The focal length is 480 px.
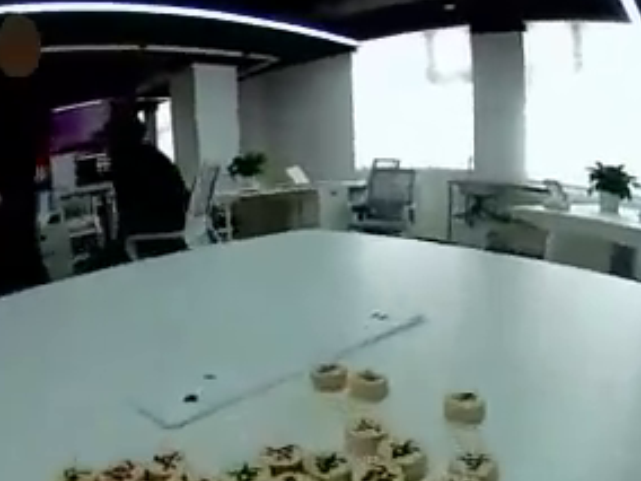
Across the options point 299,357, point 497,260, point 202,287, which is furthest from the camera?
point 497,260

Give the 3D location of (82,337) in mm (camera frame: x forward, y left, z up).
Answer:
(465, 259, -95)

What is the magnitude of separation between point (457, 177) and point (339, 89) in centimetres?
209.8

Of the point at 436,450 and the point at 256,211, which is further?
the point at 256,211

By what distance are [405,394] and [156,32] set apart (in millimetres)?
5975

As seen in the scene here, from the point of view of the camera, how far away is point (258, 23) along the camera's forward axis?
5.153 m

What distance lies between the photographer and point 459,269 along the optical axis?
726mm

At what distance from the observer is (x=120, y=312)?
21.50 inches

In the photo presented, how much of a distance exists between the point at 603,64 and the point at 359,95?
303.6 centimetres

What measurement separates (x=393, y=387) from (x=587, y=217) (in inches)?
83.78

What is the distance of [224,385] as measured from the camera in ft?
1.128

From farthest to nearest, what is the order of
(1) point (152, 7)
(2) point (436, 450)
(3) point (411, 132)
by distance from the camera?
(3) point (411, 132), (1) point (152, 7), (2) point (436, 450)

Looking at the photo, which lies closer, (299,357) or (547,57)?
(299,357)

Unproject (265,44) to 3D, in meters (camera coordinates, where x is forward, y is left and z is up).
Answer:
(6.080, 0.688, 2.713)

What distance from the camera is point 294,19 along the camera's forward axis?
5339mm

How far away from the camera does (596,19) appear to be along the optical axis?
393.8 cm

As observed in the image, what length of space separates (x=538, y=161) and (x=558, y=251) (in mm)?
2681

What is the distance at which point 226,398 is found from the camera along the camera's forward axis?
12.62 inches

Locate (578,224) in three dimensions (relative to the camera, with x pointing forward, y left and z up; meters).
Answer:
(2.082, -1.243, 0.143)

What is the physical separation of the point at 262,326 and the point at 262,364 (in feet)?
0.329

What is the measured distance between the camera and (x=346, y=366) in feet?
1.224

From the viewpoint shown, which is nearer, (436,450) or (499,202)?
(436,450)

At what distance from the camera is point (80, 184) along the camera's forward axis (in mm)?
3070
